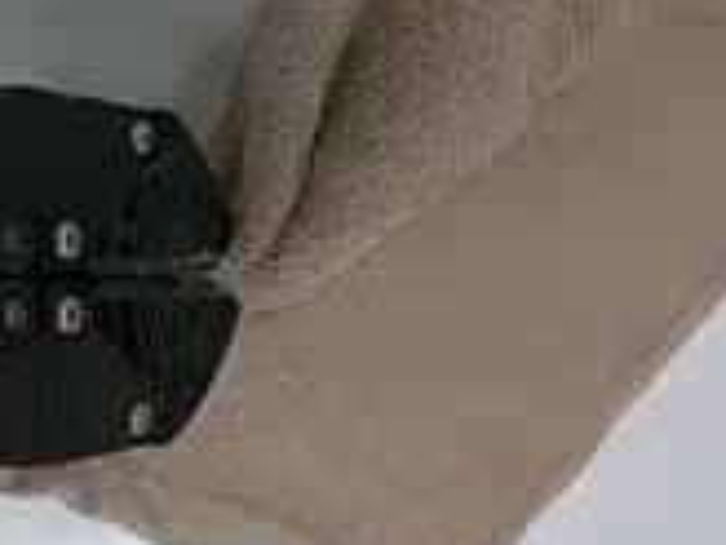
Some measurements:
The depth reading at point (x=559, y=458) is 328mm.
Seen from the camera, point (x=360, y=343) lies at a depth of 290mm.
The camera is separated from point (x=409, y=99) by 246mm.
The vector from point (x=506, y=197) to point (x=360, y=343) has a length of 61mm.
